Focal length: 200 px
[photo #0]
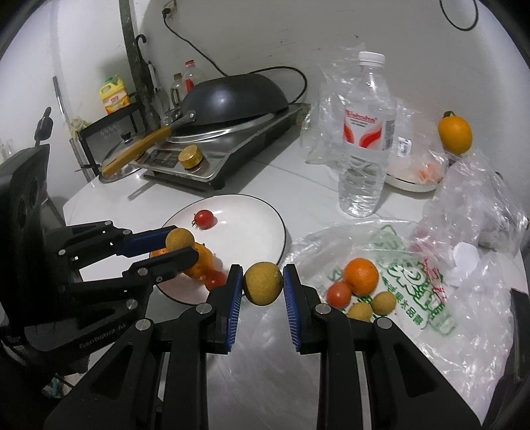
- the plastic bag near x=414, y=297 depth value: 17 centimeters
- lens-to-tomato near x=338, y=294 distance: 18 centimeters
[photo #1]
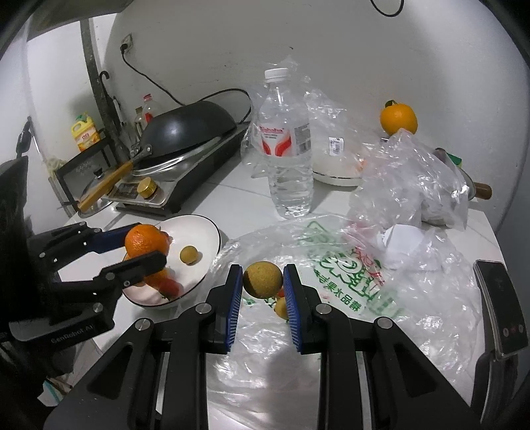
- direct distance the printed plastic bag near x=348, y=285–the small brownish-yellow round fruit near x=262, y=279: 15 centimeters
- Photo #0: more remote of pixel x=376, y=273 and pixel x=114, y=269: pixel x=114, y=269
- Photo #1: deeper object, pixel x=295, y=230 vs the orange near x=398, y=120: the orange near x=398, y=120
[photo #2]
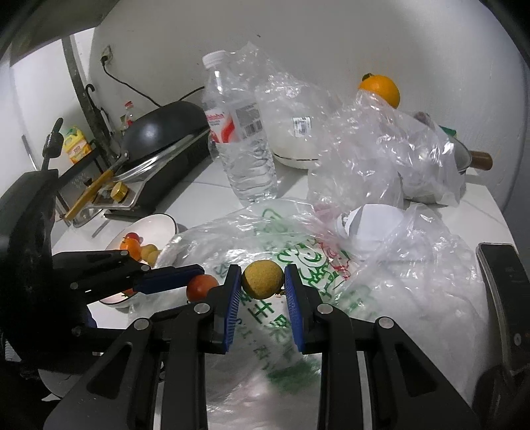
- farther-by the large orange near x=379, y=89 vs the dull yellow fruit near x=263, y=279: 19 centimeters
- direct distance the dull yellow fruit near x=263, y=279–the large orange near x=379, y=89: 42 centimeters
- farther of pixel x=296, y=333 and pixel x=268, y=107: pixel x=268, y=107
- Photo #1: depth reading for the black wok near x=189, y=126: 45 centimeters
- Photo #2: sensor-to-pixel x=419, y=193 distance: 15 centimeters
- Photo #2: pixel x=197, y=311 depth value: 8 centimeters
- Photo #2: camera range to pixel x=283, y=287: 12 centimeters
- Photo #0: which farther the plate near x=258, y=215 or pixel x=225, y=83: pixel x=225, y=83
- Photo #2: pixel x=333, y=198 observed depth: 20 centimeters
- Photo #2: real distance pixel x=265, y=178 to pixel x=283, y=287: 19 centimeters
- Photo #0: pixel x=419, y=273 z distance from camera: 19 centimeters
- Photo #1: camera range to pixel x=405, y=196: 19 centimeters
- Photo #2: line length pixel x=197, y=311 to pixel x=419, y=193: 20 centimeters
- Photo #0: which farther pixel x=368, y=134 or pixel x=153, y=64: pixel x=153, y=64
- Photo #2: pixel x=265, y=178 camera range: 28 centimeters
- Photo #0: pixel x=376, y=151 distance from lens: 21 centimeters
